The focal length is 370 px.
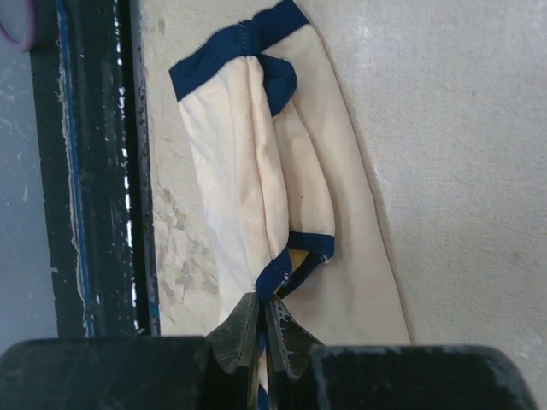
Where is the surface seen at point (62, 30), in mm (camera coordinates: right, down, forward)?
(-152, -126, 264)

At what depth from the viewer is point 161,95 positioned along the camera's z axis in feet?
0.747

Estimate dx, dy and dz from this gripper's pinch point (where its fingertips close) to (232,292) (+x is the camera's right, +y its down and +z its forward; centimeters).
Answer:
(-1.7, 0.7, 4.6)

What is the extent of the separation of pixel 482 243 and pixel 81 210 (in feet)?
0.891

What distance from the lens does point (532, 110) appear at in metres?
0.128

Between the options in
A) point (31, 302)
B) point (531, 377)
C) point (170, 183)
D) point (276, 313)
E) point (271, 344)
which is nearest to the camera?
point (271, 344)

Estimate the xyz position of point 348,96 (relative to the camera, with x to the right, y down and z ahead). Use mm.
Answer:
(33, -48, 163)

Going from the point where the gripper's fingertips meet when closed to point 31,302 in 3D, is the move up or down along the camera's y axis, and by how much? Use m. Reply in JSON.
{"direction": "down", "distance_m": 0.058}

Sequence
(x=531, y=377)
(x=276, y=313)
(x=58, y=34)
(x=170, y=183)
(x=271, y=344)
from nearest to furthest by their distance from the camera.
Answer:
(x=271, y=344)
(x=276, y=313)
(x=531, y=377)
(x=170, y=183)
(x=58, y=34)

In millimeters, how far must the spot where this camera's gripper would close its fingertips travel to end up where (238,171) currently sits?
53

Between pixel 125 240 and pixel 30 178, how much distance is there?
130 millimetres

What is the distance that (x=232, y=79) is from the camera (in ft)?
0.502

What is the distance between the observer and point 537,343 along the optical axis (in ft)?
0.448

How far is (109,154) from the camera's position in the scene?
0.260 metres

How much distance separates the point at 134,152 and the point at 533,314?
23.3 cm

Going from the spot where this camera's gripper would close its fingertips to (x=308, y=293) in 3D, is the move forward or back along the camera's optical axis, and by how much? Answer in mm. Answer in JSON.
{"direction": "forward", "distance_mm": 30}

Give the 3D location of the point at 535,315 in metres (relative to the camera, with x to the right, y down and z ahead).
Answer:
(0.096, 0.041, 0.135)

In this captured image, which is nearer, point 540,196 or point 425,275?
point 540,196

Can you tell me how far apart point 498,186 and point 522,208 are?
1.1 cm

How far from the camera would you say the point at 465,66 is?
0.451ft

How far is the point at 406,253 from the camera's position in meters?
0.158

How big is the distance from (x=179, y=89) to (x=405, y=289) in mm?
139

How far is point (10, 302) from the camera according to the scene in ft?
1.259

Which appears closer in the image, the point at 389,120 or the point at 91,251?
the point at 389,120

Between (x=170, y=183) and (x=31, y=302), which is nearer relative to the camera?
(x=170, y=183)

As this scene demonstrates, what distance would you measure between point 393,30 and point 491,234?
0.291ft

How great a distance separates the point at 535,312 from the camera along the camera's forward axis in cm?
13.5
